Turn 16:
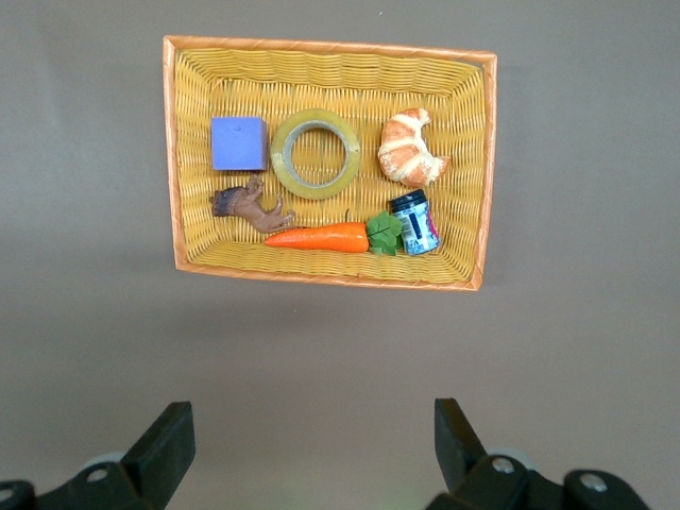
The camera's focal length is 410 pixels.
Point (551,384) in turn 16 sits 0.596 metres from the camera.
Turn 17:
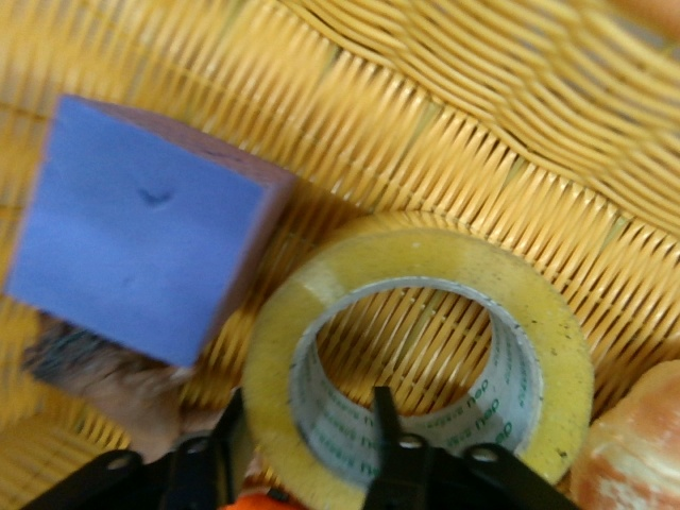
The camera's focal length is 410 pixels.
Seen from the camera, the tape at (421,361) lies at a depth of 0.179 metres.
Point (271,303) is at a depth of 0.130 metres.
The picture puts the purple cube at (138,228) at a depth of 0.111 metres.
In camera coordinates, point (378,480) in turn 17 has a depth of 0.092 metres.
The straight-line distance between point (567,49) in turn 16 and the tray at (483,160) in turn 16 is 0.192 metres.
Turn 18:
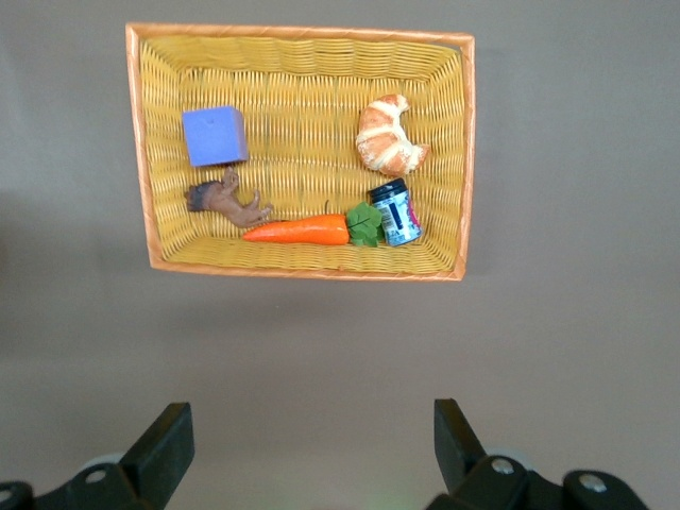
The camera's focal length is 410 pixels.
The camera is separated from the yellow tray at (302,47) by 0.470 metres.
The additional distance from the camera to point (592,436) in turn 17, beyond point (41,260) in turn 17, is 0.044 metres.
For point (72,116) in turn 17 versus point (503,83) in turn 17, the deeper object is point (503,83) in turn 17.
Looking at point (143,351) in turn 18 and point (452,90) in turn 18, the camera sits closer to point (452,90) in turn 18.
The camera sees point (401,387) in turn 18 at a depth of 0.597 metres.
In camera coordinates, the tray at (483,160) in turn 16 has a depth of 0.498 metres.
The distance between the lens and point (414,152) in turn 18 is 0.501 metres.
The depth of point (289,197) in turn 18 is 0.548 metres.
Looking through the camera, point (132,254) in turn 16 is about 0.586 metres away.
